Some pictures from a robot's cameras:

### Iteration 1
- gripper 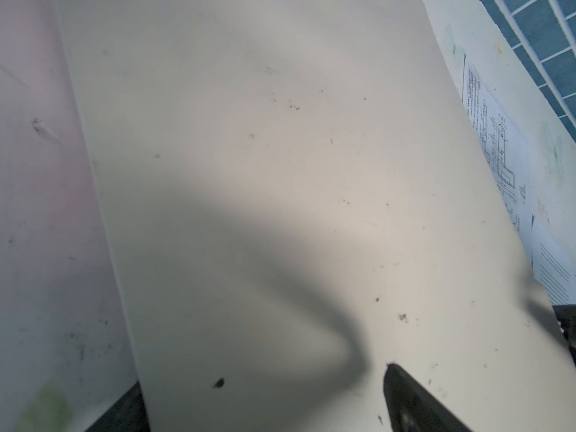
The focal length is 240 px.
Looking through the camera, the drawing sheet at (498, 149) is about 362 mm away.

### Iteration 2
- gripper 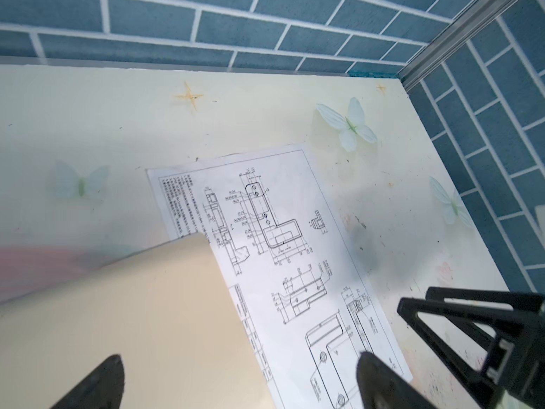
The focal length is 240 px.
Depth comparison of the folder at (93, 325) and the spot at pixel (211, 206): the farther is the spot at pixel (211, 206).
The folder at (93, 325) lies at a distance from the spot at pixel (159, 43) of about 276 mm.
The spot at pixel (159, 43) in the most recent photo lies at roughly 265 mm from the camera.
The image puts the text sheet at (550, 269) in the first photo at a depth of 435 mm.

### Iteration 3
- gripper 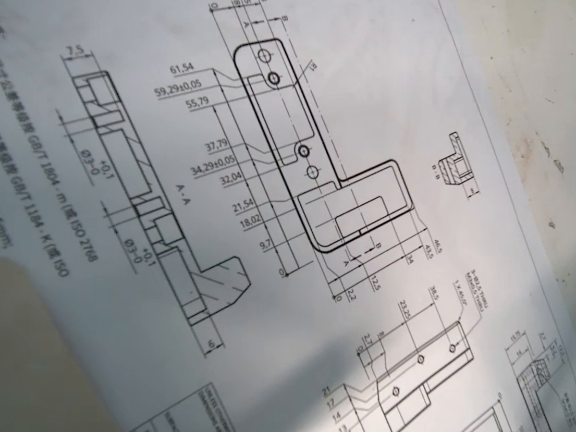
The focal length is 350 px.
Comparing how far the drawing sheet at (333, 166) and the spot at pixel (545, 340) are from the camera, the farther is the spot at pixel (545, 340).
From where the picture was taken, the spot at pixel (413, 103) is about 146 mm away.
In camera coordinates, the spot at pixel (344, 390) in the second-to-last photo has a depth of 238 mm.
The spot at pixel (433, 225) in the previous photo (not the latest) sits 427 mm from the camera.
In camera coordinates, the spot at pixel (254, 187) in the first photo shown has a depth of 105 mm.
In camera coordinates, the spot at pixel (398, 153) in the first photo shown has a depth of 165 mm.
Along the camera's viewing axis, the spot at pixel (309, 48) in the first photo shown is 145 mm out.
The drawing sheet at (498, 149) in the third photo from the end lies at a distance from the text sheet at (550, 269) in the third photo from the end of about 241 mm.
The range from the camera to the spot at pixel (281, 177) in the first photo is 112 mm.
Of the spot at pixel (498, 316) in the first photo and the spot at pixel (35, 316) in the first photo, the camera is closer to the spot at pixel (35, 316) in the first photo.
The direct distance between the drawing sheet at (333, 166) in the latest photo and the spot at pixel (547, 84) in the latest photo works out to 144 mm.
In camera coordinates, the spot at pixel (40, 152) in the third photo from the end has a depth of 87 mm.
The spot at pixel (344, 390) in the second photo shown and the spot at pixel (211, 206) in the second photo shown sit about 220 mm from each other.
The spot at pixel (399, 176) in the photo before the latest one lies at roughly 427 mm from the camera.
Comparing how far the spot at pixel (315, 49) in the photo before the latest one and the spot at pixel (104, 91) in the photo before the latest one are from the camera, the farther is the spot at pixel (315, 49) in the photo before the latest one.
